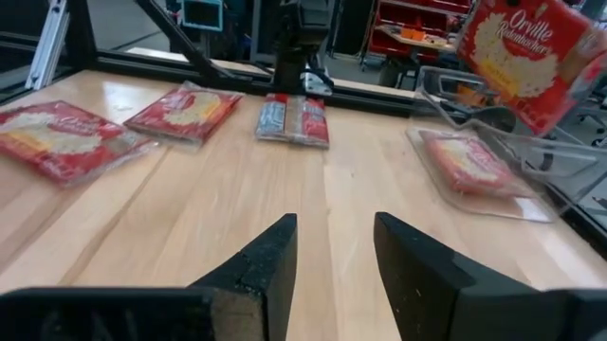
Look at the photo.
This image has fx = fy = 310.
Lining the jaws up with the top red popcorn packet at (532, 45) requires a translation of 0.219m to the right and 0.067m up.
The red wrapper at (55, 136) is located 0.350m from the end effector's fingertips.
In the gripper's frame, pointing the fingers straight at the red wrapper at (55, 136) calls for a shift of 0.274m to the left and 0.022m down.
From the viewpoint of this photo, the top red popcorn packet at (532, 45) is 0.307m away.
